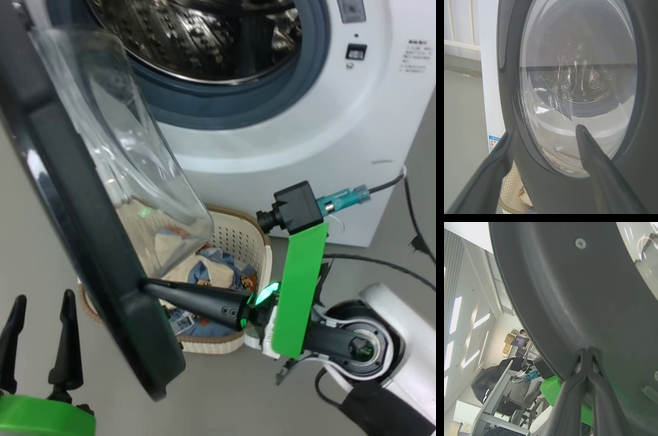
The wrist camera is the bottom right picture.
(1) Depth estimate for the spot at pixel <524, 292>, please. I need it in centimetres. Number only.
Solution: 8.8
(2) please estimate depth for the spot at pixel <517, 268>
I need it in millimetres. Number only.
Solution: 89
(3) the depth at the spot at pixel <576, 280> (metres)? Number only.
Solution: 0.089
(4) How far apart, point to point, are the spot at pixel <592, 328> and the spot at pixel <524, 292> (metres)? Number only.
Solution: 0.043
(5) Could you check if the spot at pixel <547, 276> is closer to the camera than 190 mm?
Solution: Yes.
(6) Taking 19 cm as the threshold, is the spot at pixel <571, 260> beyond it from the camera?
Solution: No.
